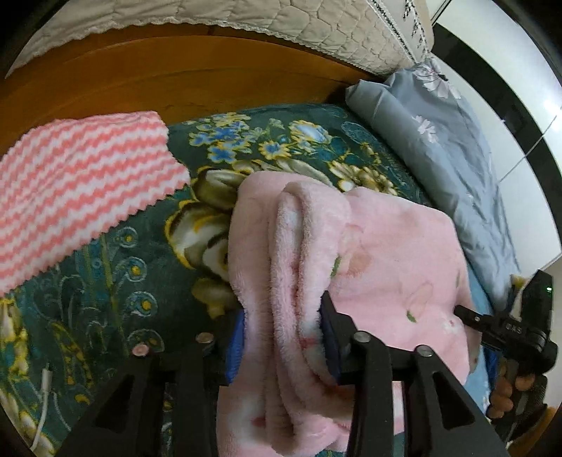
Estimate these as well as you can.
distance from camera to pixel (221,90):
239 millimeters
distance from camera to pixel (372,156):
370 millimeters
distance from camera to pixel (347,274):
136 millimeters
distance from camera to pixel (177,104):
205 millimeters
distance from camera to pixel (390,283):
142 millimeters
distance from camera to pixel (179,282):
139 millimeters
